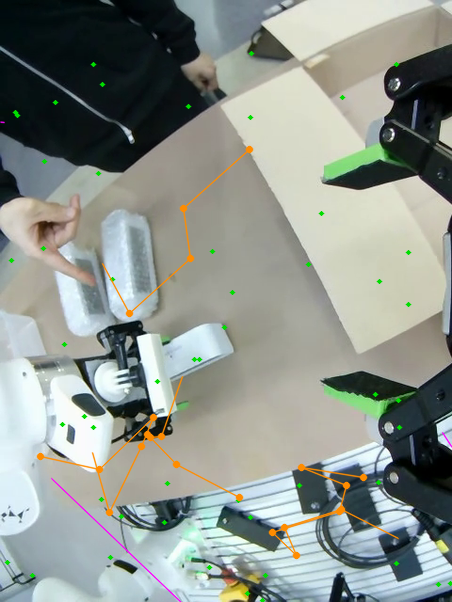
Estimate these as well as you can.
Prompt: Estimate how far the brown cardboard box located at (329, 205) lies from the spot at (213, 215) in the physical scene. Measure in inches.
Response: 9 in

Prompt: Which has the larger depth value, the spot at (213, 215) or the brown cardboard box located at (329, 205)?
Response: The spot at (213, 215)

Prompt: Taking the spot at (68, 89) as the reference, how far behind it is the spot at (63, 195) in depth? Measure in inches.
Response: 55 in

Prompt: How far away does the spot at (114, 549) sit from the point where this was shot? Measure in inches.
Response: 70 in

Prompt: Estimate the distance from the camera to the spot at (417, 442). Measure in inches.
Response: 3 in

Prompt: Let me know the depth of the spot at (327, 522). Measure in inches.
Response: 22 in

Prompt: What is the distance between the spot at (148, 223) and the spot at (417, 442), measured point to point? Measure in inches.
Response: 22 in

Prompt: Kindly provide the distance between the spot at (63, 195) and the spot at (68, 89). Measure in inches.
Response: 64 in

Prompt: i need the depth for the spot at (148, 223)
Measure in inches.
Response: 23 in

